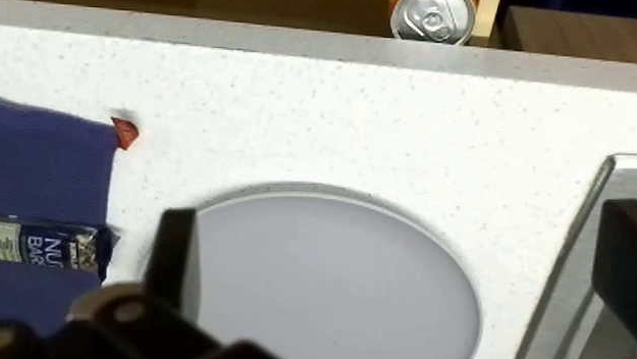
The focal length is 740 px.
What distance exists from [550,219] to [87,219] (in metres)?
0.327

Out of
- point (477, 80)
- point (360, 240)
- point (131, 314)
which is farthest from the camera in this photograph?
point (360, 240)

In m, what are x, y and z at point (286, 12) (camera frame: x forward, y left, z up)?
(0.598, 0.026, 0.135)

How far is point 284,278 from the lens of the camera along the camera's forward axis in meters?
0.560

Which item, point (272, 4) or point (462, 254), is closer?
point (462, 254)

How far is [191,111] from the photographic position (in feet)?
1.572

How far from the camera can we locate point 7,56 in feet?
1.503

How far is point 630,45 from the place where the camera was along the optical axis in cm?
57.4

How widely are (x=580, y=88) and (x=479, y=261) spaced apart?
0.150 metres

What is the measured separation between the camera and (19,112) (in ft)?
1.578

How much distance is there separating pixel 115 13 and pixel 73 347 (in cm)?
39.4

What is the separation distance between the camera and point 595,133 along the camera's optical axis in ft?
1.563

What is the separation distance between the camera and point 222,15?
0.603m

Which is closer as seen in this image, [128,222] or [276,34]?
[276,34]

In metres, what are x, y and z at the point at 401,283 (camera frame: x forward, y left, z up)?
(0.552, -0.059, -0.075)

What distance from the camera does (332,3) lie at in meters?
0.593

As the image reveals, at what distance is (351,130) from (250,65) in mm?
78

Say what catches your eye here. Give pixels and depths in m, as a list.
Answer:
- plate [344, 280]: 0.555 m
